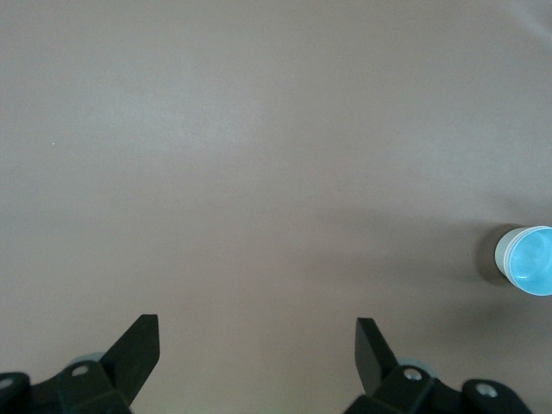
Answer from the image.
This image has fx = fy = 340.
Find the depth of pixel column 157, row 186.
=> 61.1 centimetres
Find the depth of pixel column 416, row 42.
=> 57.5 centimetres
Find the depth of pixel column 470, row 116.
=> 58.9 centimetres
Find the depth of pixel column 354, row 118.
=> 59.2 centimetres
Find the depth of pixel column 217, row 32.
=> 57.7 centimetres
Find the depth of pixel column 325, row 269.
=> 62.5 centimetres
